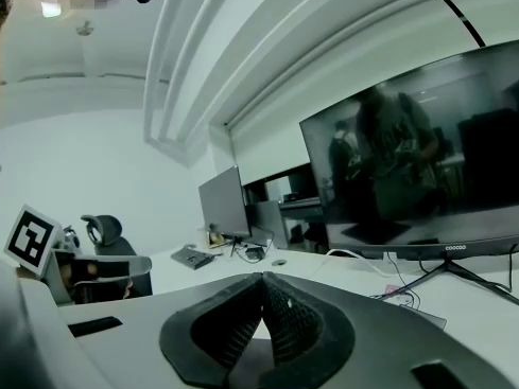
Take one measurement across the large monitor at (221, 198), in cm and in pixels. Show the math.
Physical size ≈ 35.7 cm
Endpoints: (217, 176), (229, 235)
Apparent size = sqrt((229 - 217)^2 + (235 - 176)^2) = 60 px
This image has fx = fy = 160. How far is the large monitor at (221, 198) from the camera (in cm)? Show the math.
Depth = focal length * physical size / apparent size = 160 * 35.7 / 60 = 95.2 cm
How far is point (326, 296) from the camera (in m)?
0.071
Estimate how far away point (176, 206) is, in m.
1.777
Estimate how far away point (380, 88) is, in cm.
24.2
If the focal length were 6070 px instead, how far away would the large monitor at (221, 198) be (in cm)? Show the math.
Depth = focal length * physical size / apparent size = 6070 * 35.7 / 60 = 3611.7 cm
